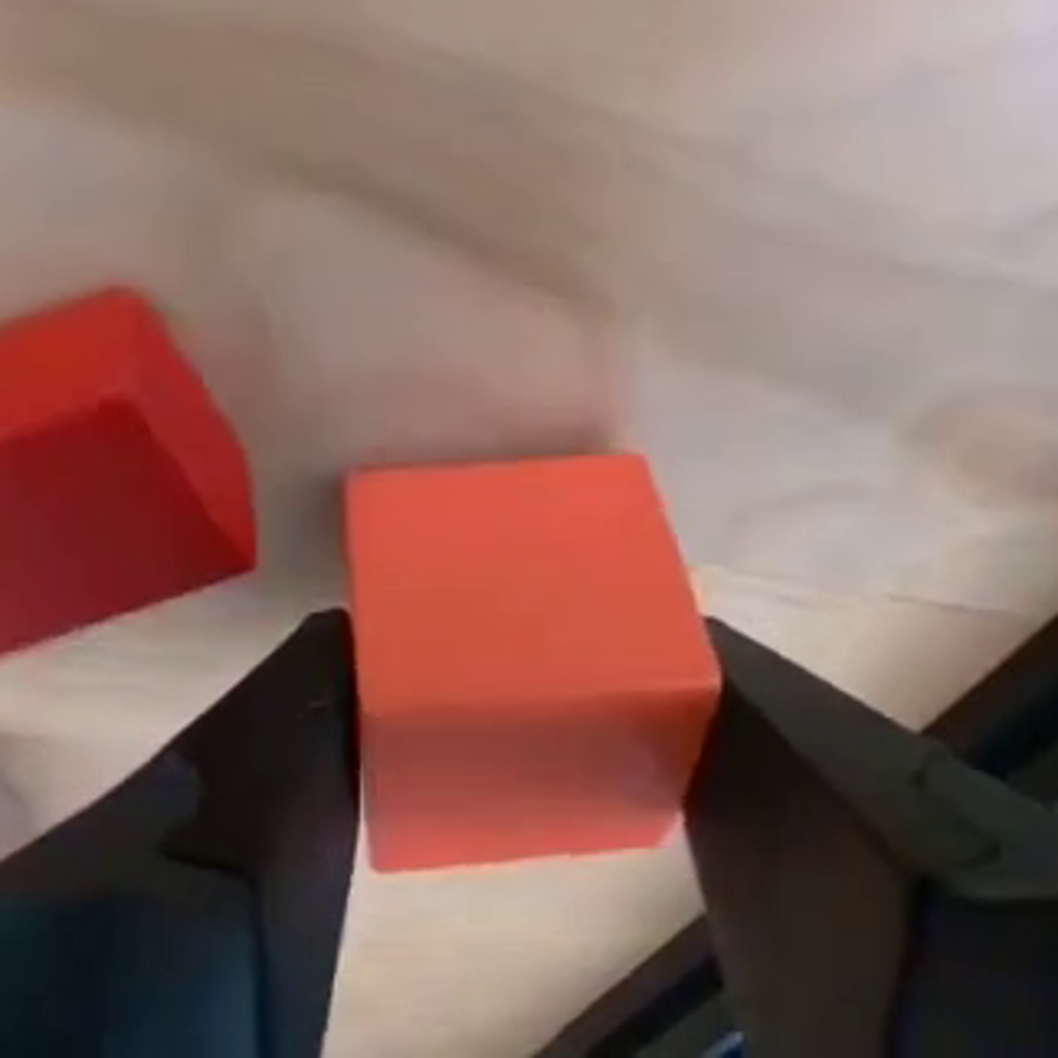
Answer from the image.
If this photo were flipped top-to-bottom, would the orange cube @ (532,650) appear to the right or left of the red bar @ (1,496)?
Right.

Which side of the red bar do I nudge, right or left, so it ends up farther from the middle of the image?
Right.

